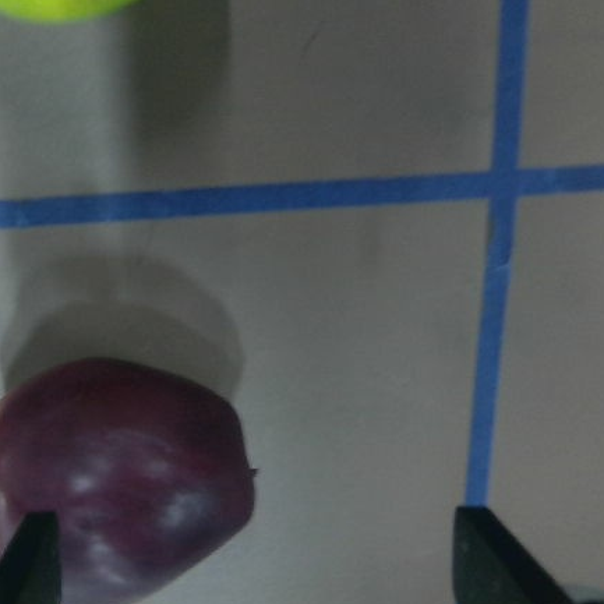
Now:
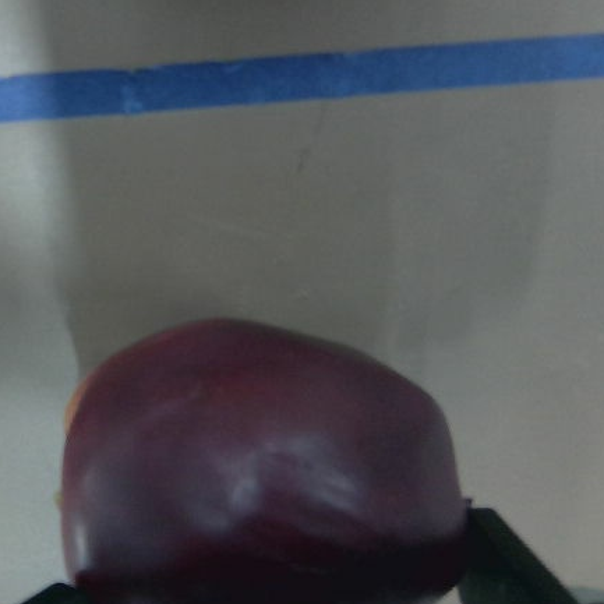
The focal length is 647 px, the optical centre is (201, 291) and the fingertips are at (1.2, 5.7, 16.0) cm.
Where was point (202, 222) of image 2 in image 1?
[74, 298]
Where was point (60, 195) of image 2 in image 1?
out of view
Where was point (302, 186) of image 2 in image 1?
[141, 275]
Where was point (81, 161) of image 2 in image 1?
out of view
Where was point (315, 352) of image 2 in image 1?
[156, 375]
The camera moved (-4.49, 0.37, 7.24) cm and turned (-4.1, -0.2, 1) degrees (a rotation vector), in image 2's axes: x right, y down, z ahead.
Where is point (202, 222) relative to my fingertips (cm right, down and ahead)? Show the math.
In image 1: (74, 298)
Lens distortion: small
With the camera's turn undone = (74, 298) rotated by (4.1, 0.2, -1) degrees = (76, 254)
Disparity in x = 76 - 202 = -126 px
Pixels from centre = 76 - 201 = -125 px
Depth = (focal length * move right - pixels from centre * move ahead) / disparity = (647 * (-4.49) - (-125) * 7.24) / (-126) = (-2905.03 - (-905)) / (-126) = -2000.03 / (-126) = 15.9 cm
Right of the camera = (x - centre x) * depth / focal length = (202 - 201) * 15.9 / 647 = 0.0 cm
Down from the camera = (y - centre y) * depth / focal length = (222 - 291) * 15.9 / 647 = -1.7 cm
From the fingertips = (right, down, depth) - fingertips = (0.0, -1.7, 15.9) - (1.2, 5.7, 16.0) = (-1.2, -7.4, -0.1) cm
If I closed now, would that point be between the fingertips? no
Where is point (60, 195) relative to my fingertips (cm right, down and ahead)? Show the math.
In image 1: out of view, so can't triangulate
Depth by eye ≈ 15.1 cm
Right of the camera = (x - centre x) * depth / focal length = (60 - 201) * 15.1 / 647 = -3.3 cm
Down from the camera = (y - centre y) * depth / focal length = (195 - 291) * 15.1 / 647 = -2.2 cm
From the fingertips = (right, down, depth) - fingertips = (-3.3, -2.2, 15.1) - (1.2, 5.7, 16.0) = (-4.5, -7.9, -0.9) cm
If I closed now, would that point be between the fingertips? no
